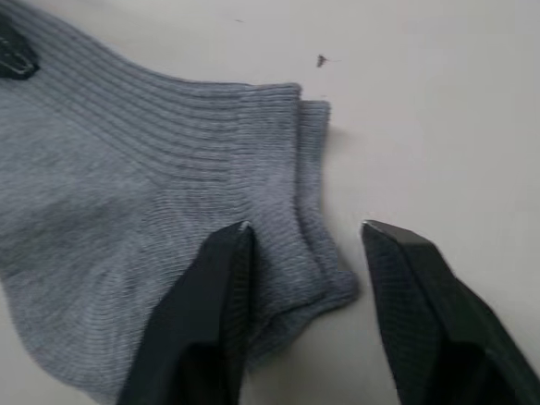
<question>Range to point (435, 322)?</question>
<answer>0.060 m</answer>
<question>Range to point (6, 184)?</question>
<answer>0.112 m</answer>
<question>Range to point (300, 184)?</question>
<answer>0.102 m</answer>
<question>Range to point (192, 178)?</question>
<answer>0.109 m</answer>
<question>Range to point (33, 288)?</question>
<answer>0.097 m</answer>
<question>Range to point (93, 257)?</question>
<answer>0.101 m</answer>
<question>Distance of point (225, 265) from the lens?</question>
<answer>0.072 m</answer>
